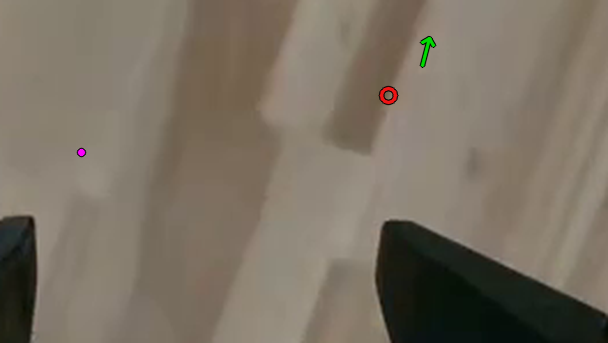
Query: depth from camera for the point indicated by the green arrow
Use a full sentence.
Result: The camera is separated from the point indicated by the green arrow by 28.2 centimeters.
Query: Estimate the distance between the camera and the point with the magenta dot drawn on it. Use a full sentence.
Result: The estimated depth of the point with the magenta dot drawn on it from the camera is 26.6 centimeters.
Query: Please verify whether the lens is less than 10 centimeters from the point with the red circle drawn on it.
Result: no
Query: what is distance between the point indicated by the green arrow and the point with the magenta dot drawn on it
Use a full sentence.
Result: The 3D distance between the point indicated by the green arrow and the point with the magenta dot drawn on it comes to 13.3 centimeters.
